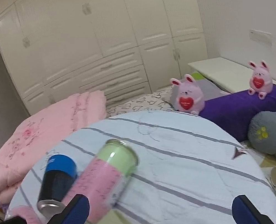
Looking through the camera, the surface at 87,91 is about 1.96 meters away.
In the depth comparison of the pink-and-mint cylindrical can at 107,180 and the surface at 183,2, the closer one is the pink-and-mint cylindrical can at 107,180.
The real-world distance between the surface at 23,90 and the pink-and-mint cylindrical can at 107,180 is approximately 2.20 meters.
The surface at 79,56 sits 1.78 meters from the camera.
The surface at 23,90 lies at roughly 1.83 meters from the camera.
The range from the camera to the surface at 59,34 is 1.63 meters.
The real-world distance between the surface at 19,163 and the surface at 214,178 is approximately 0.97 meters.
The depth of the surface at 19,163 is 0.76 meters.
